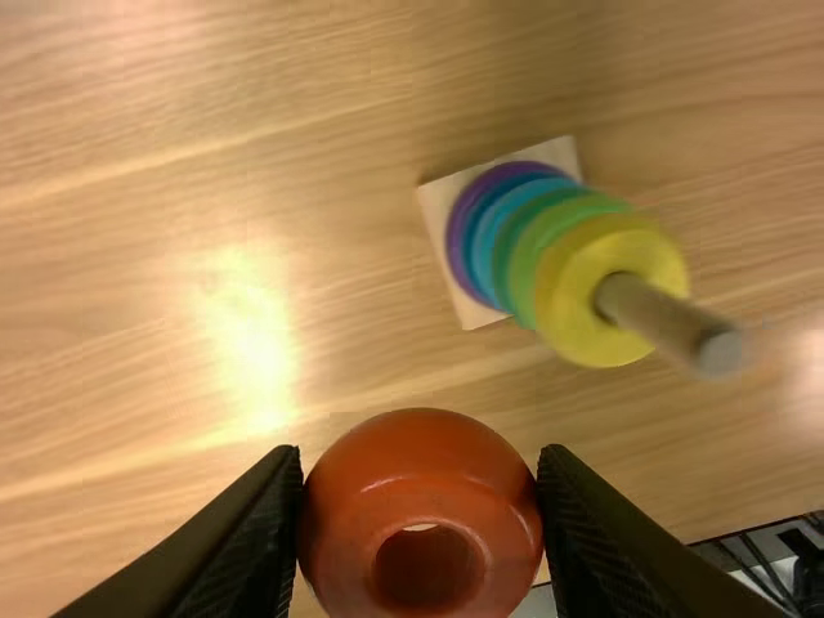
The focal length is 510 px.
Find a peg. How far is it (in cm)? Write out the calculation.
Pixel: (670, 323)
Edges: (658, 349), (687, 300)
Span in pixels = √((687 - 658)² + (349 - 300)²) = 57 px
Actual span ≈ 1.4 cm
Depth = focal length · actual span / span in pixels = 510 · 1.4 / 57 = 12.5 cm
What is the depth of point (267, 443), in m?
0.314
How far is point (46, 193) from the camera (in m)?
0.259
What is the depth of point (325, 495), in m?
0.077
